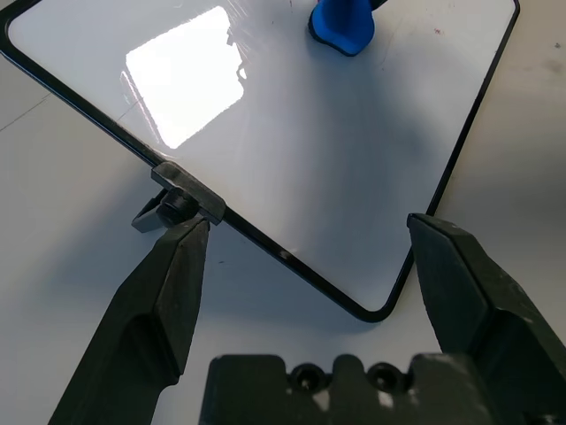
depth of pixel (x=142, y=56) approximately 16 cm
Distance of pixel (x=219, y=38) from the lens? approximately 17 cm
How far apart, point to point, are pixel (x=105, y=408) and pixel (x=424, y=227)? approximately 9 cm
